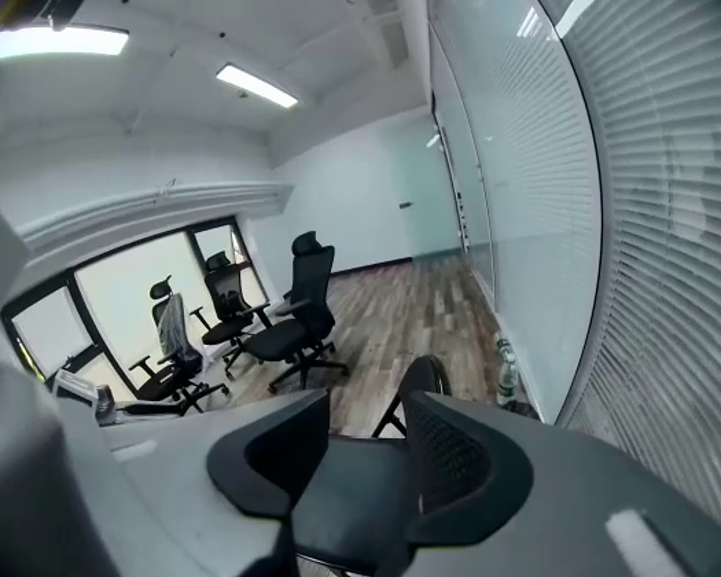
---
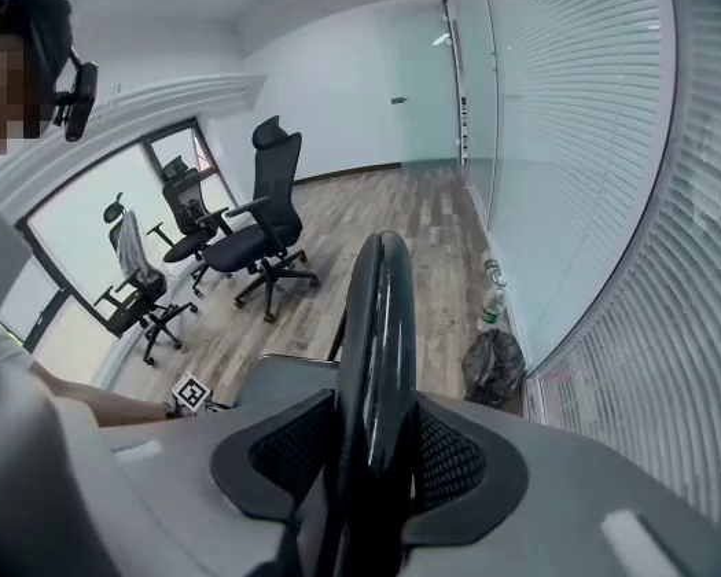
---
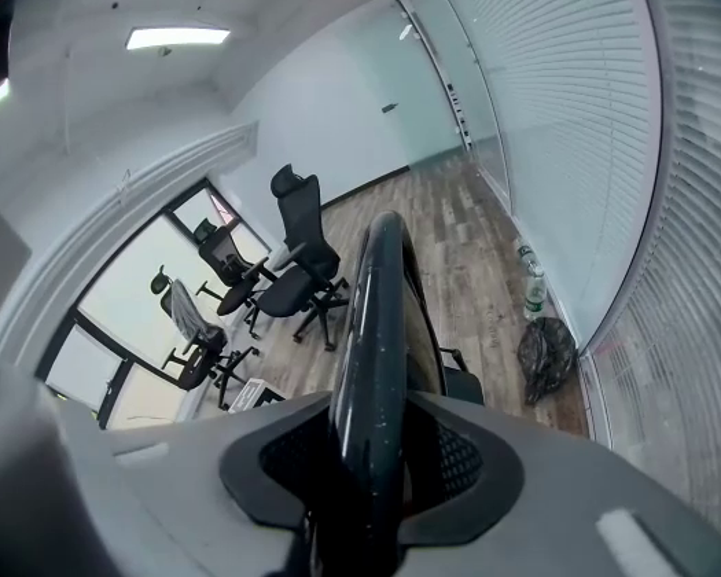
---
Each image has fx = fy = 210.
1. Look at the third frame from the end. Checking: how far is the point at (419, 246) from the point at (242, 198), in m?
2.94 m
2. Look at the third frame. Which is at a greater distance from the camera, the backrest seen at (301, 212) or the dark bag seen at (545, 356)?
the backrest
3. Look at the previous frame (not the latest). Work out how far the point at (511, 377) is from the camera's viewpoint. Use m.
0.65 m
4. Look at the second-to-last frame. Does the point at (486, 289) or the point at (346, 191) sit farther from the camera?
the point at (346, 191)
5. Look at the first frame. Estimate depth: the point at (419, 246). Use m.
3.29 m
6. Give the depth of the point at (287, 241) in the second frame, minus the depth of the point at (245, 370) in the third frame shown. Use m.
-0.52 m
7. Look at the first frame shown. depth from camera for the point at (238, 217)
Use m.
3.09 m
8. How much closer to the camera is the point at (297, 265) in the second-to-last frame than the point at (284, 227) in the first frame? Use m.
2.24 m
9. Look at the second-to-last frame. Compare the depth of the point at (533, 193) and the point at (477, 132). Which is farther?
the point at (477, 132)
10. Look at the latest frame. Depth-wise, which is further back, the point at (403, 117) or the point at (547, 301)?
the point at (403, 117)
